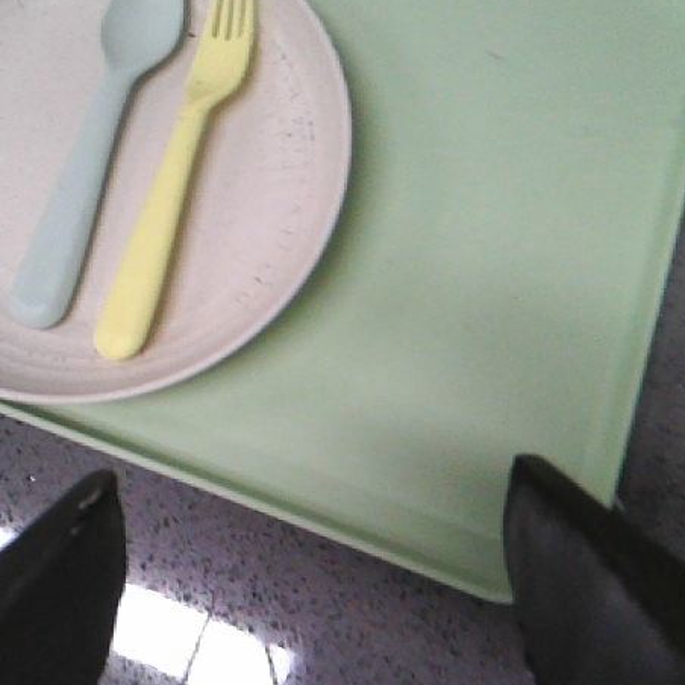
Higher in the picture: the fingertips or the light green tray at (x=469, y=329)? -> the light green tray at (x=469, y=329)
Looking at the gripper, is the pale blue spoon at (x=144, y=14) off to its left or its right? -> left
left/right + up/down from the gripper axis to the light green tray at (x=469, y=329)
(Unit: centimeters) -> right by 5.6 centimeters, down by 3.4 centimeters
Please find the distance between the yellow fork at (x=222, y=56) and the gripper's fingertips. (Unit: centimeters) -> 23.7 centimeters
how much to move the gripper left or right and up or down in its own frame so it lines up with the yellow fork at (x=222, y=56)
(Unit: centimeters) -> left by 4.1 centimeters, up by 6.3 centimeters
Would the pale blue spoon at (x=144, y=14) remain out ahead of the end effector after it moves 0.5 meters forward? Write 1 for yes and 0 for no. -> 0
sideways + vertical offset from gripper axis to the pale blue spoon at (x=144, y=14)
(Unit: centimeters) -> left by 7.3 centimeters, up by 7.9 centimeters
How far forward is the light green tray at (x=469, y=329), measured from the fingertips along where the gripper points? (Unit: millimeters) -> 168 millimeters
